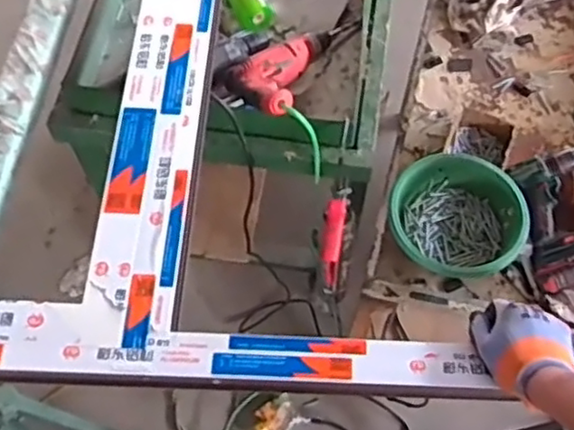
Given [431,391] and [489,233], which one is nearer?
[431,391]

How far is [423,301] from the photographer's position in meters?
1.100

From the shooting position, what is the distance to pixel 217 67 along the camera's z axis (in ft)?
3.858

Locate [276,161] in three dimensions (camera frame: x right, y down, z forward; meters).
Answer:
(-0.017, -0.088, 1.119)

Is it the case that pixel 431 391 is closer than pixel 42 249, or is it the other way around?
pixel 431 391

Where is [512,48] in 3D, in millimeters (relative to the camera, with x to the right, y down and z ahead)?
(459, -340, 1369)

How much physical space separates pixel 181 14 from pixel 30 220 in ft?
3.484

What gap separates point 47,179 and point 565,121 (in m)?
1.342

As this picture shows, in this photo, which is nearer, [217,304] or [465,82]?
[465,82]

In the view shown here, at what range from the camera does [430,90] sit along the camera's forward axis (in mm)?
1305

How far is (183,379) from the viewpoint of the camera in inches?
29.63

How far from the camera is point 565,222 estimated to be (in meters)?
1.181

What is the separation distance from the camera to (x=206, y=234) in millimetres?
1621

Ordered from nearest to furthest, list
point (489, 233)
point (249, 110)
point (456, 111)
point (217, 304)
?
point (249, 110)
point (489, 233)
point (456, 111)
point (217, 304)

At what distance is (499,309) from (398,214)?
38.7 cm

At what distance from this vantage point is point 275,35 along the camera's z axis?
1256 mm

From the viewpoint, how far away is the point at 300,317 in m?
1.667

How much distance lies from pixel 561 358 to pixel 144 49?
0.672m

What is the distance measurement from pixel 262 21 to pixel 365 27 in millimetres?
192

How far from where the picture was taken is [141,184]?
86.1cm

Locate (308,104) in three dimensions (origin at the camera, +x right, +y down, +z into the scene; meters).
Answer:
(0.040, -0.198, 1.225)

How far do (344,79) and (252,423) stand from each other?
83.2 centimetres

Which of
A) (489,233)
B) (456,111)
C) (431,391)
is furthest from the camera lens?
(456,111)
